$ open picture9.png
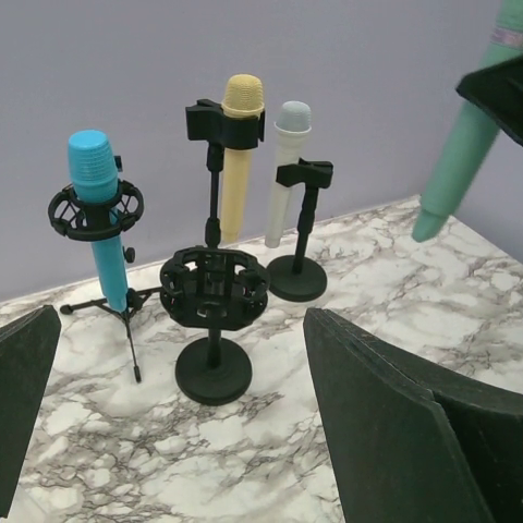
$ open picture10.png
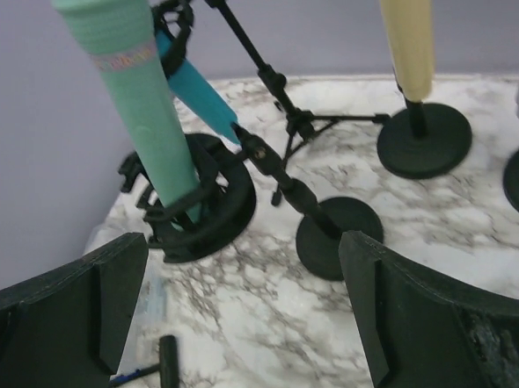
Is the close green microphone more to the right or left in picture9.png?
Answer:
right
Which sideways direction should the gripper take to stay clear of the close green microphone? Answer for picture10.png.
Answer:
right
